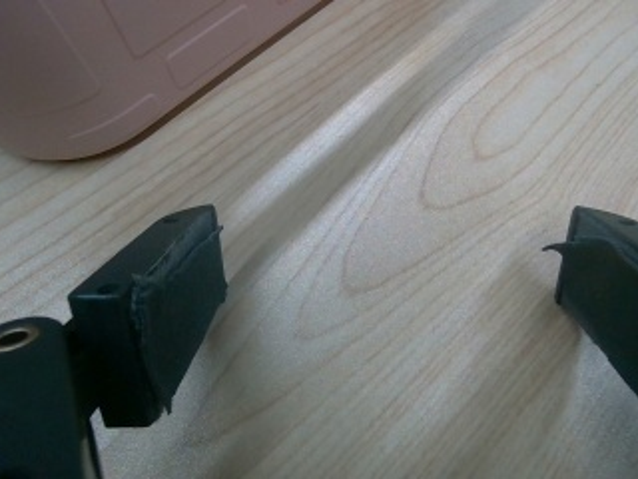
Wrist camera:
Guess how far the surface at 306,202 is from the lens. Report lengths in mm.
113 millimetres.
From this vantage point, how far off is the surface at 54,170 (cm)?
12.3 centimetres.
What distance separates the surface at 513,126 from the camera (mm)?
118 millimetres.
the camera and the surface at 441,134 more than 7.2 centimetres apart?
Yes.
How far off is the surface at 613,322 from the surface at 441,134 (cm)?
6.7 centimetres.
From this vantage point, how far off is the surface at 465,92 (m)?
0.124 metres.
